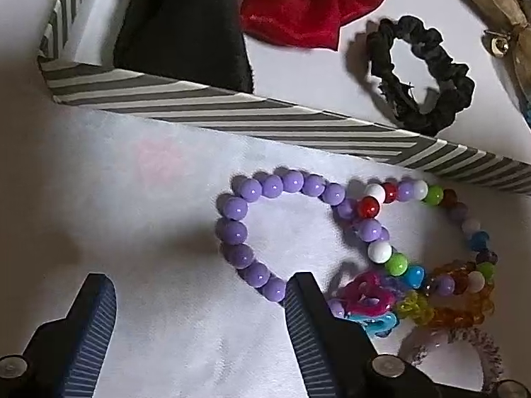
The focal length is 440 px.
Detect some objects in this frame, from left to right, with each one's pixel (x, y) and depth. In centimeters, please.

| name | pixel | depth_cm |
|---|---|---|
| colorful plastic bracelet | [376, 300] | 14.8 |
| black scrunchie | [457, 89] | 19.4 |

